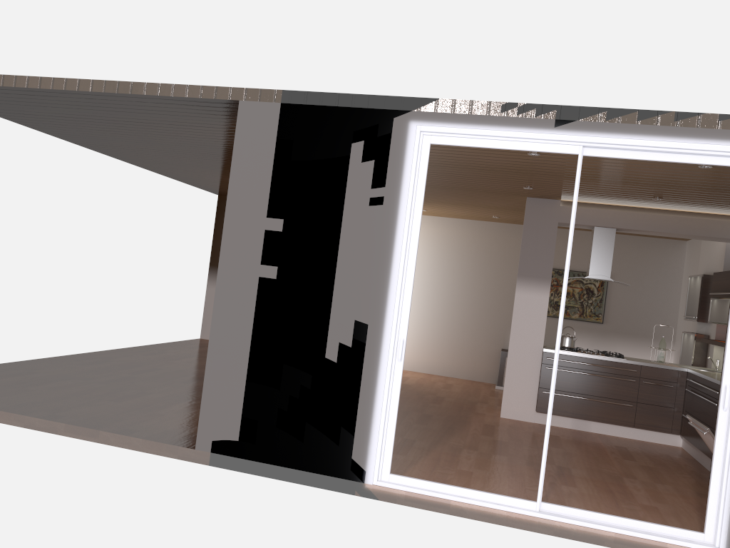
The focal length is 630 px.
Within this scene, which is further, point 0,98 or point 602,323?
point 602,323

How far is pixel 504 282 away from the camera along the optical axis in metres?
10.6

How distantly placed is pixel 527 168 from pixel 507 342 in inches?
199

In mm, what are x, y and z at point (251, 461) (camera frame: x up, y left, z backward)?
(-1402, 852, -4736)

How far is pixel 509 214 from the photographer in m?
9.49

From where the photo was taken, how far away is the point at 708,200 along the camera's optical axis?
6543 mm

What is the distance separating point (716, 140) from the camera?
411 cm

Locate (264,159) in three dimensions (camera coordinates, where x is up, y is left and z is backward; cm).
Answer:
(87, 77, -481)

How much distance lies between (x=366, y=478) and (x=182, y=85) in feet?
10.9

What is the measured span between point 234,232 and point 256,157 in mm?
594

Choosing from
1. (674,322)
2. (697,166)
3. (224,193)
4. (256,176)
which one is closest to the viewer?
(256,176)

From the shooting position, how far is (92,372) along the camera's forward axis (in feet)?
24.1

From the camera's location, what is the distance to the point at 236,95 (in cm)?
488

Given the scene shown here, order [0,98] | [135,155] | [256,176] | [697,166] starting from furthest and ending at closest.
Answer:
[135,155] → [0,98] → [697,166] → [256,176]

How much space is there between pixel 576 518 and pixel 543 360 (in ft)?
11.2

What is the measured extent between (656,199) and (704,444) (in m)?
2.56

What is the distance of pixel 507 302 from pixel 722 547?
6701 mm

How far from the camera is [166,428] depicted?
5335 mm

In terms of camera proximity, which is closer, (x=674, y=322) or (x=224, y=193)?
(x=674, y=322)

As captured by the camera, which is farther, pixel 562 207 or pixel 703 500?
pixel 562 207

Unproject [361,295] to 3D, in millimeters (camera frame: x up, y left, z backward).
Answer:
(-153, 23, -4595)

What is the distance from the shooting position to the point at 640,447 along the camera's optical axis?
274 inches

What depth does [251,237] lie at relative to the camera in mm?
4806
